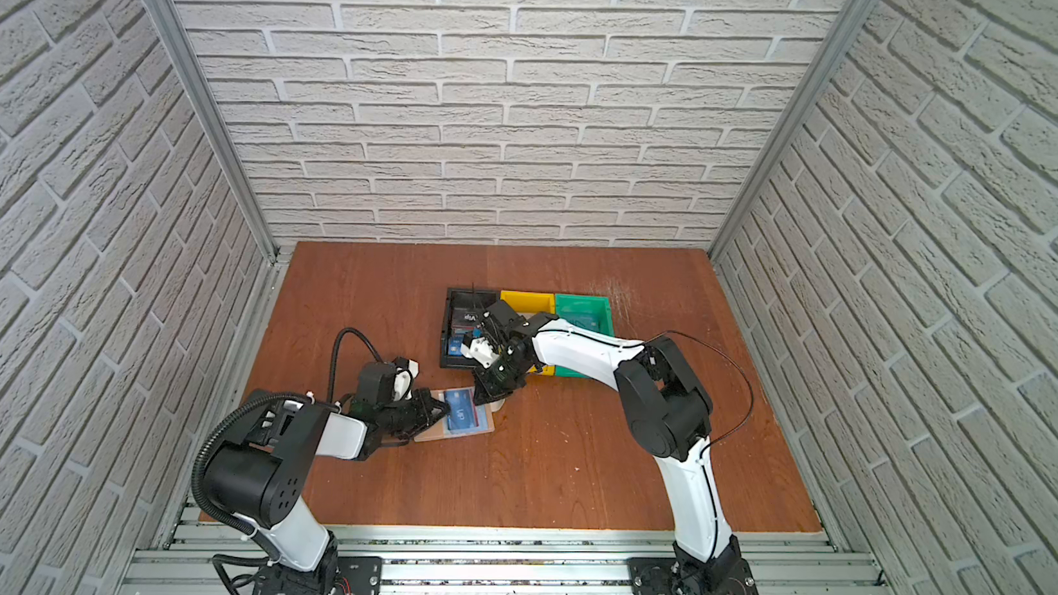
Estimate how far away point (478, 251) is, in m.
1.24
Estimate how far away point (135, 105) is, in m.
0.76
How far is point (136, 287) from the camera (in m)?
0.77
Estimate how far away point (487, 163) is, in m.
1.09
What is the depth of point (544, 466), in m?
0.88
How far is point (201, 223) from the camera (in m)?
0.96
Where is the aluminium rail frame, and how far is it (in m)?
(466, 574), 0.789 m
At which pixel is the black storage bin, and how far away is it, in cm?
(462, 307), 109.6 cm
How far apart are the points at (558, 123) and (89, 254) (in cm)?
87.3
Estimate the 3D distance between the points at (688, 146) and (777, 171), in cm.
20.4
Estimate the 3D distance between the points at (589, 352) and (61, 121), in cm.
77.2
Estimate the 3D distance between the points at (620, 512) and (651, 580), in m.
0.11
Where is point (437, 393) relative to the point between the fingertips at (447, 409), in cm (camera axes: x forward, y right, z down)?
3.2, -2.2, -2.6
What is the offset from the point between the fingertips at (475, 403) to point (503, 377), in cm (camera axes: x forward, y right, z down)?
-10.1, 5.0, -7.1
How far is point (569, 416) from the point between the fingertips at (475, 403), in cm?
19.3
